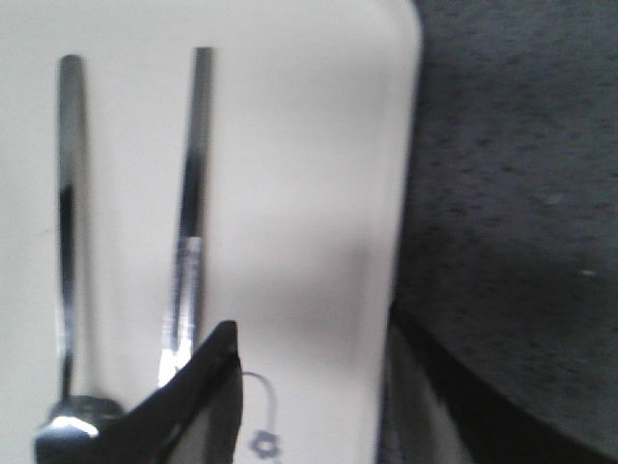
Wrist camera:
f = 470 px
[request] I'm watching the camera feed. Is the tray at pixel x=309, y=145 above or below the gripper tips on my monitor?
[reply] above
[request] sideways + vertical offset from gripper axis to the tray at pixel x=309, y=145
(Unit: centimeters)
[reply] left 0.2 centimeters; up 3.3 centimeters
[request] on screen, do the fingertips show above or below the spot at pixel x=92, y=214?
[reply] below
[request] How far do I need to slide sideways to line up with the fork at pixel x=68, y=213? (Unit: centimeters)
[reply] left 9.9 centimeters
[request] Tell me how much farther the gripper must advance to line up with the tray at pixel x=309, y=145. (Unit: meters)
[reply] approx. 0.089 meters
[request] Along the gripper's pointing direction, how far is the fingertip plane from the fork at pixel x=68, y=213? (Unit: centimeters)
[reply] approx. 8.2 centimeters
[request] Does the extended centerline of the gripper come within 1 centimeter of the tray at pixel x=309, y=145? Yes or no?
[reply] no
